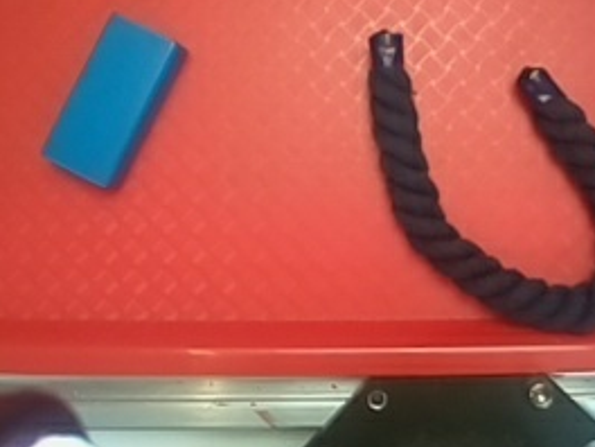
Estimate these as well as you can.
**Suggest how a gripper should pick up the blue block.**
Grip it across its narrow sides

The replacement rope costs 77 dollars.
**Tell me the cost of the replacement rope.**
The replacement rope costs 77 dollars.

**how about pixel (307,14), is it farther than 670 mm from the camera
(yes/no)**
no

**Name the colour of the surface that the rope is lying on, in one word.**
Red

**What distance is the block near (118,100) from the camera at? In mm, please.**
282 mm

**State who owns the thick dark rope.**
Can't tell from the photo

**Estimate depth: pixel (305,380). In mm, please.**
286 mm

